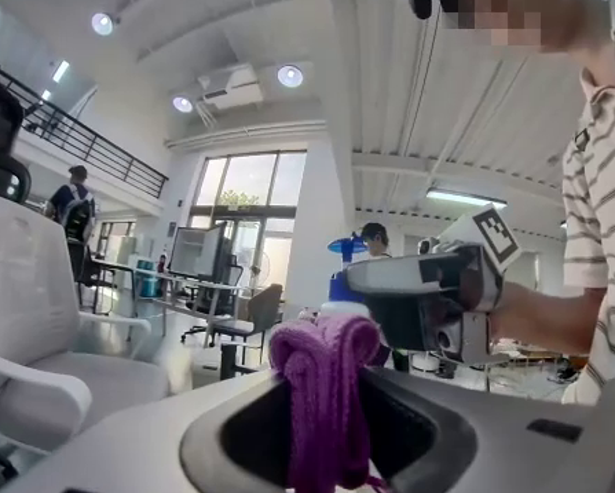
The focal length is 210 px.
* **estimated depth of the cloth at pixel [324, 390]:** 7cm.
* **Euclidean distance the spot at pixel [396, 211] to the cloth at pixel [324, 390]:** 437cm.
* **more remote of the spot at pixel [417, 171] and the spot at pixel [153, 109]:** The spot at pixel [153, 109].
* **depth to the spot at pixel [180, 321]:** 277cm.
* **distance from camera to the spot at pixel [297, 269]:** 435cm.
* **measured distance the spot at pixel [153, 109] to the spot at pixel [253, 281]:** 551cm.
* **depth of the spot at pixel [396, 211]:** 398cm.
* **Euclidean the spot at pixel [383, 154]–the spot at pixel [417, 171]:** 48cm.
